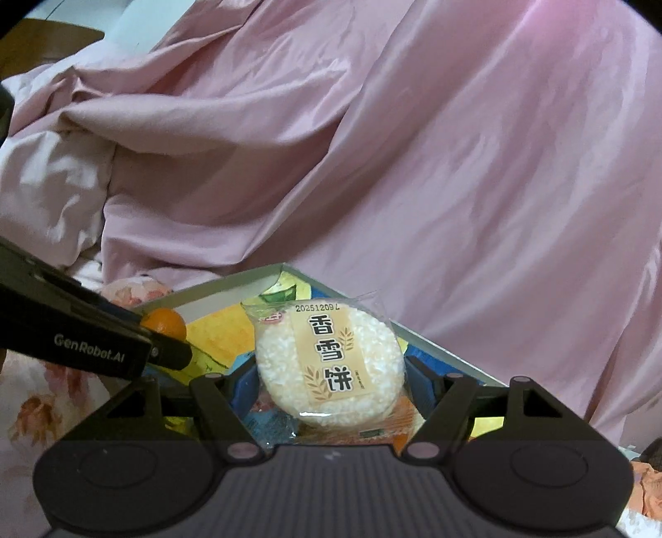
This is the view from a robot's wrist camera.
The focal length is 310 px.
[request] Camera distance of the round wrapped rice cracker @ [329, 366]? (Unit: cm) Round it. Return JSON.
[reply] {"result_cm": 12}
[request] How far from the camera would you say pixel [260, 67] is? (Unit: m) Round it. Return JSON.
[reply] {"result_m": 0.32}
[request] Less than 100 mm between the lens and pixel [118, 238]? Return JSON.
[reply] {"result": false}
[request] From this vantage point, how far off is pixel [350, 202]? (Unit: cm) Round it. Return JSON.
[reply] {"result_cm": 40}
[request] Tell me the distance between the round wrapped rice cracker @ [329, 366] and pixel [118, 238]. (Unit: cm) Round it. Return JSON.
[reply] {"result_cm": 30}
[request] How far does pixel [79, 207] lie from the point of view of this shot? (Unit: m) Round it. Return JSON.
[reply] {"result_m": 0.25}
